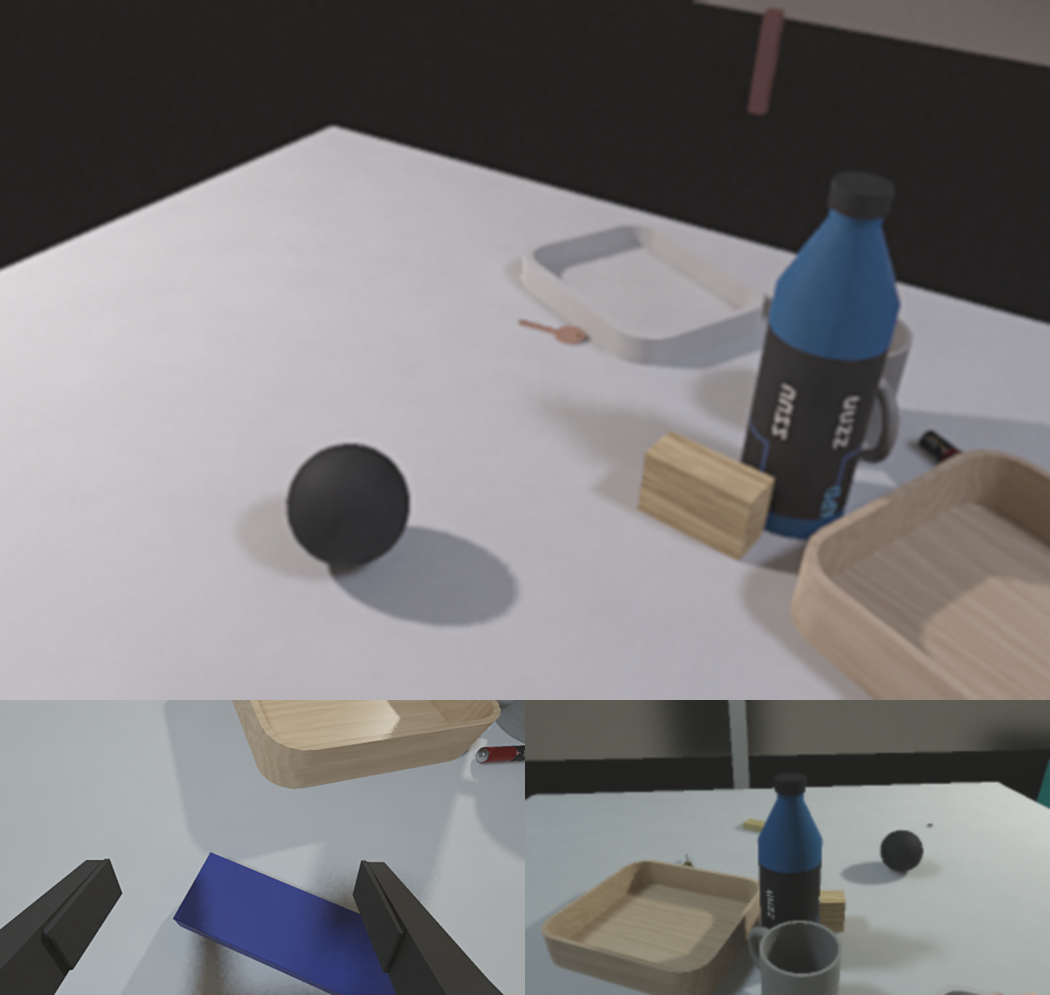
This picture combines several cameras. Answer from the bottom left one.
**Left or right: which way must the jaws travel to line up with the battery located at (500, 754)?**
Right.

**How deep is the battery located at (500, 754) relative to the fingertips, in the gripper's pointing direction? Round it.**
0.18 m.

